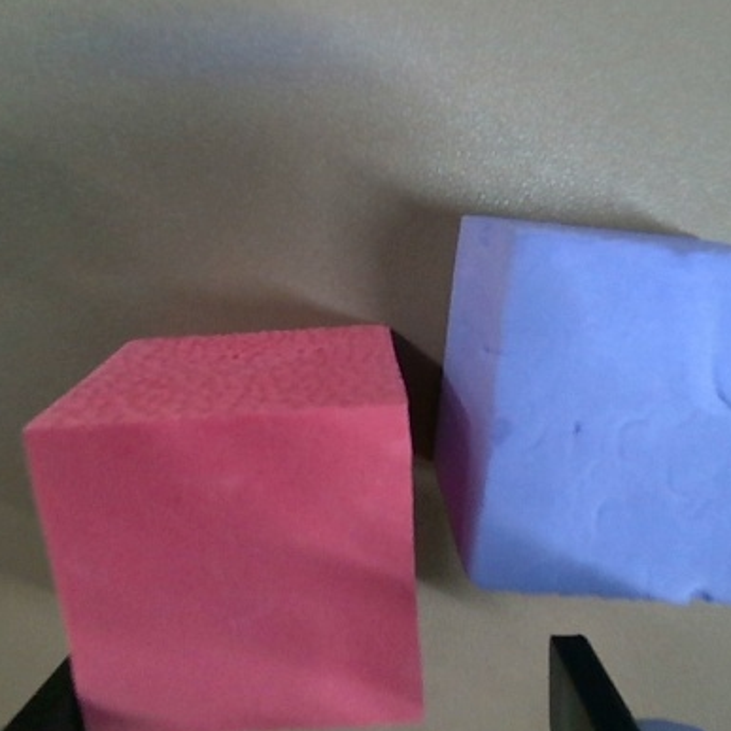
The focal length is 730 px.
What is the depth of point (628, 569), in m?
0.122
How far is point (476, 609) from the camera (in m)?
0.188
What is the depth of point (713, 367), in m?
0.112
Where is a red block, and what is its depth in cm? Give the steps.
Position in the image: (221, 480)
Opposite edges: (47, 549), (410, 520)
Apparent size = √((410 − 47)² + (549 − 520)²) = 364 px
Actual size ≈ 5.7 cm
Distance = focal length × actual size / apparent size = 730 × 5.7 / 364 = 11.4 cm
